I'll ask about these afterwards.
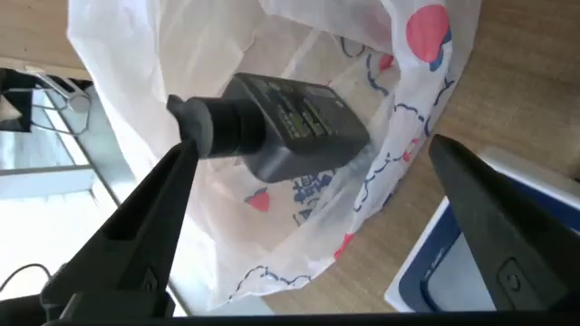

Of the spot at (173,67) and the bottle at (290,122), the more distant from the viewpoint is the spot at (173,67).
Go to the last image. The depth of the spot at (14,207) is 2338 mm.
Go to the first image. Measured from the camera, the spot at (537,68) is 165 mm away.
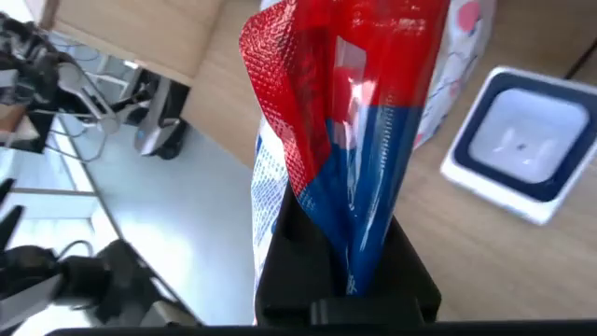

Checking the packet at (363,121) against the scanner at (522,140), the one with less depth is the packet.
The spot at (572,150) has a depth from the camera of 234 mm.
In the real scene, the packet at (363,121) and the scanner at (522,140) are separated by 260 mm, point to point.
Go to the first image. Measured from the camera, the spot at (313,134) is 169 mm away.
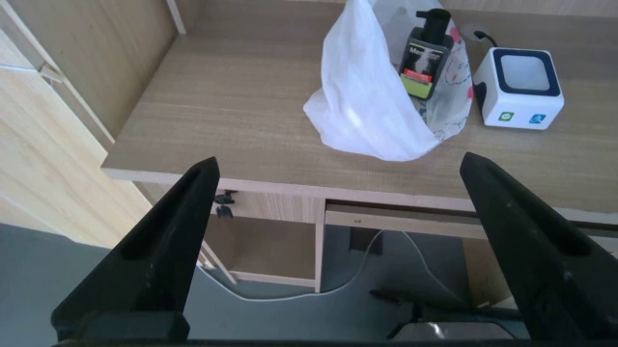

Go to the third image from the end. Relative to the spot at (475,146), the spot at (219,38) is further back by 94 mm.
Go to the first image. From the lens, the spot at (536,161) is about 166 mm away.
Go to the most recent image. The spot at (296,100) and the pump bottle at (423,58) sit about 198 mm from each other.
